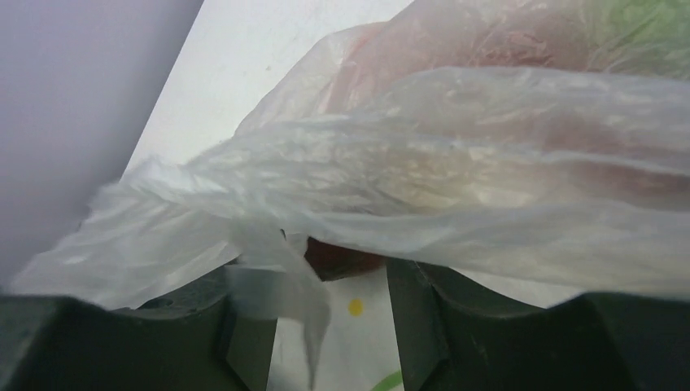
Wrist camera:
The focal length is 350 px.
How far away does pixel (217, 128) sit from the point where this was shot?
41.7 cm
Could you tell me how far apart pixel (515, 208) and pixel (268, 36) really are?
35.3 cm
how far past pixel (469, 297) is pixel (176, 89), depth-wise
43.6 cm
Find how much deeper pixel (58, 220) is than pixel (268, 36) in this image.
11.0 cm
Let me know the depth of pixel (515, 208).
16.9 cm
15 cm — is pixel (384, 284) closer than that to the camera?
No
